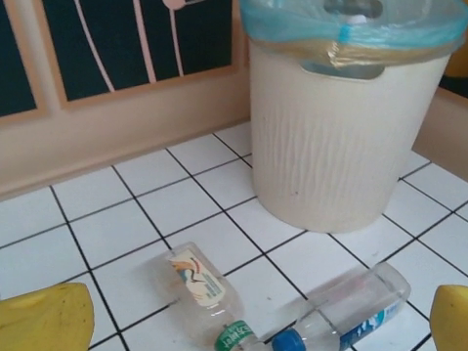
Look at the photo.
**How does the arm need to move the fingertips, in the gripper frame, to reach the blue-capped bottle at [346, 312]? (Unit: cm)**
right: 9.7 cm, down: 26.4 cm and forward: 23.9 cm

**How does the arm need to move the fingertips, in the gripper frame, to reach the bag liner at [268, 9]? (Unit: cm)**
right: 0.9 cm, up: 3.7 cm and forward: 35.9 cm

**Is the green-capped bottle at [201, 287] located on the left relative to the gripper in this image? Write 1 for yes and 0 for no.**
1

**Tell me whether the jaws would still fall short of the green-capped bottle at [201, 287] once pushed 9 cm along their axis. Write 1 for yes and 0 for no.**
1

